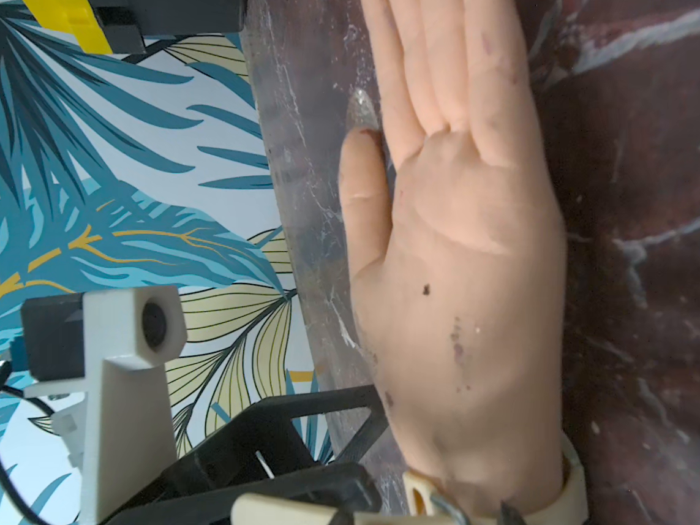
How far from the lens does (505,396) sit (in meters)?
0.091

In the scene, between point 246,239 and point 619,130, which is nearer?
point 619,130

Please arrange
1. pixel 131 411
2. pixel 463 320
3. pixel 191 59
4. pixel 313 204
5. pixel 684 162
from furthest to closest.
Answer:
pixel 191 59, pixel 313 204, pixel 131 411, pixel 463 320, pixel 684 162

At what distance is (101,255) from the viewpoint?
593mm

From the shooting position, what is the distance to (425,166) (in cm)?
11.3

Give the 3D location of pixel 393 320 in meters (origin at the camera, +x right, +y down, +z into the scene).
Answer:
(0.013, 0.016, 0.120)

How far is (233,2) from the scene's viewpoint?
0.457 m

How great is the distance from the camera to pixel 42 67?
58.2cm

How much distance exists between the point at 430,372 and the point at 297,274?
45.1cm

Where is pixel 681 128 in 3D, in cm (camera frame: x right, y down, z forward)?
(6.4, -2.4, 7.1)

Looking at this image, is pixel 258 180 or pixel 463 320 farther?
pixel 258 180

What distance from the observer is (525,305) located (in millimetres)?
89

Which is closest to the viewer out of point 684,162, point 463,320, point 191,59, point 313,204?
point 684,162

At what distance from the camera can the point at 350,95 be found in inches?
9.39

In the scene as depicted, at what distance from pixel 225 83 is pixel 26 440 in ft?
1.629

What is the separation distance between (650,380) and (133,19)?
505mm

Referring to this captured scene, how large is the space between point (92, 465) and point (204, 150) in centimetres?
51.5

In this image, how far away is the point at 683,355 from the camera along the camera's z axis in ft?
0.253

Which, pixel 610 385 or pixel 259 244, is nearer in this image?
pixel 610 385

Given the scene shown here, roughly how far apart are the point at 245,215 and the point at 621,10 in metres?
0.593

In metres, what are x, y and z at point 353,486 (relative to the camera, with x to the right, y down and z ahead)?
(0.002, 0.063, 0.123)

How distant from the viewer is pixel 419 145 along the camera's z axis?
0.124 meters
